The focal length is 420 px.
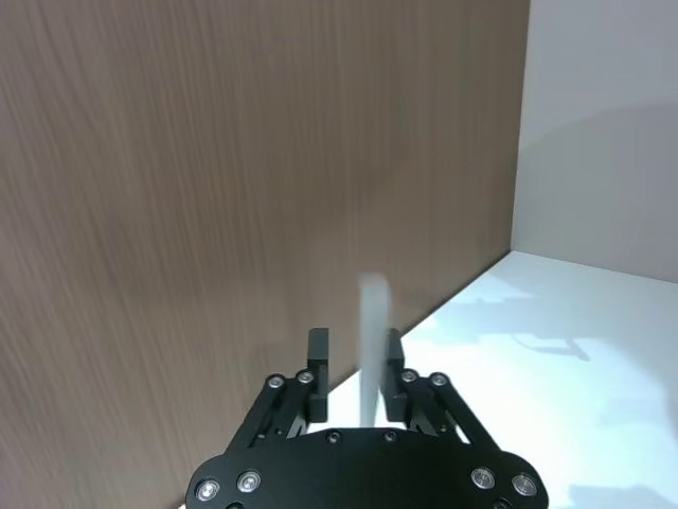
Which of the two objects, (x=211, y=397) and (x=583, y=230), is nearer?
(x=211, y=397)

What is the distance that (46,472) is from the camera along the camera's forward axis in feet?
0.87

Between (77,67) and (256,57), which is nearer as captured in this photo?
(77,67)

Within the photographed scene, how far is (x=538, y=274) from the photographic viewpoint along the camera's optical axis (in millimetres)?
705

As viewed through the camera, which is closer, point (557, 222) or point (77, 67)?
point (77, 67)

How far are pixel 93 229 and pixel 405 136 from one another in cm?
33.2

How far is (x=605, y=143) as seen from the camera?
625 mm

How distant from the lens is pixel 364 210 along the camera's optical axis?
17.51 inches

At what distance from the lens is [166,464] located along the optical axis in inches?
13.11

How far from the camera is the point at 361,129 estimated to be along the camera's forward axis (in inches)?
16.23

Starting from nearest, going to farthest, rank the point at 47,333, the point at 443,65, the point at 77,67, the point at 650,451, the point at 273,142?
the point at 77,67, the point at 47,333, the point at 273,142, the point at 650,451, the point at 443,65

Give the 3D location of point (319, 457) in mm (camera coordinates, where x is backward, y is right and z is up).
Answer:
(-106, -5, -51)

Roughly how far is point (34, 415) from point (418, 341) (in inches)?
15.98

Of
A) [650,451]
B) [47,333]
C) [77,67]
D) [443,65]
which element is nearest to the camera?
[77,67]

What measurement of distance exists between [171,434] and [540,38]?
70.7 cm

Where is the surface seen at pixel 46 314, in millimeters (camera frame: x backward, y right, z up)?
(-245, -173, -34)

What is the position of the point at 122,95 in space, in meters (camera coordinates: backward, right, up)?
(-0.245, -0.128, 0.095)

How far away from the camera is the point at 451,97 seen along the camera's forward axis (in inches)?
20.44

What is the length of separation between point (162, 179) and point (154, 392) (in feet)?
0.52

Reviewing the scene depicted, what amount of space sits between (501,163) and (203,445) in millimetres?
585

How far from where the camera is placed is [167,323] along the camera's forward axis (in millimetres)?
305

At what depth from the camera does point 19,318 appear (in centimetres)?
23.5

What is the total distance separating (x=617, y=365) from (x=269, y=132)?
18.41 inches
